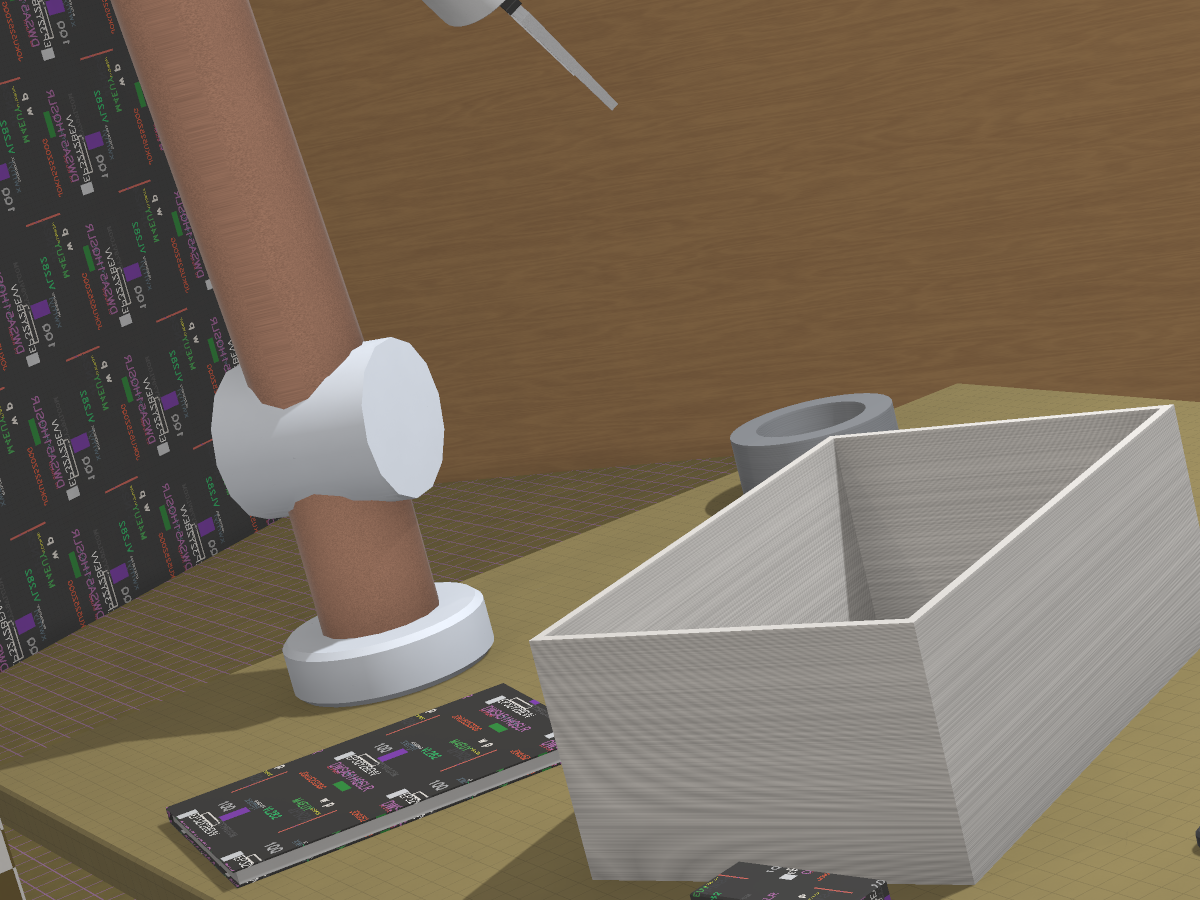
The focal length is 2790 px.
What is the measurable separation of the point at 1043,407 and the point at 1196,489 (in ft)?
0.961

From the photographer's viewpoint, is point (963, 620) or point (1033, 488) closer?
point (963, 620)

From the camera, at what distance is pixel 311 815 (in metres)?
1.462

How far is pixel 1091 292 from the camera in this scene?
15.837 ft

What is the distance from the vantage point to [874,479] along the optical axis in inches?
59.09

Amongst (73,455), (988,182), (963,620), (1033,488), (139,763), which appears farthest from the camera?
(73,455)

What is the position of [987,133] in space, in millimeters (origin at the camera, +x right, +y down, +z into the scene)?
(672, -549, 4834)

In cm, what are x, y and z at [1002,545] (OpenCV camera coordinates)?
(17.9, 4.2, 123.7)

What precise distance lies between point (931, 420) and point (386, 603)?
50.1 cm

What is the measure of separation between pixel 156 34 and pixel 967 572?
2.027ft

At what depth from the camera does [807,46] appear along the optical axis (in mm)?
4964

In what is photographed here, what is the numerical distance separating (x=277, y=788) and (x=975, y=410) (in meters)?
0.684

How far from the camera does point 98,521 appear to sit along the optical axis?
534.6 centimetres

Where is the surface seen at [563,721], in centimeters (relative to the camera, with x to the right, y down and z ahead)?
(-1.7, 12.5, 128.1)

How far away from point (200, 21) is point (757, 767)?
0.591 metres

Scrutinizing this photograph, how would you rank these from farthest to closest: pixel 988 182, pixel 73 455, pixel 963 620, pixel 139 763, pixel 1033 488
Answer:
pixel 73 455 → pixel 988 182 → pixel 139 763 → pixel 1033 488 → pixel 963 620

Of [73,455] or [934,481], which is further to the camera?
[73,455]

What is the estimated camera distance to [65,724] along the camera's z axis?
4.661 meters

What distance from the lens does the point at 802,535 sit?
1472mm

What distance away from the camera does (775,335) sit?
519.3 cm

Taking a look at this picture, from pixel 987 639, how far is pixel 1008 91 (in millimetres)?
3680

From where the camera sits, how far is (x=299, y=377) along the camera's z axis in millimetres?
1638

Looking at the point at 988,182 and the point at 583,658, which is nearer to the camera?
the point at 583,658
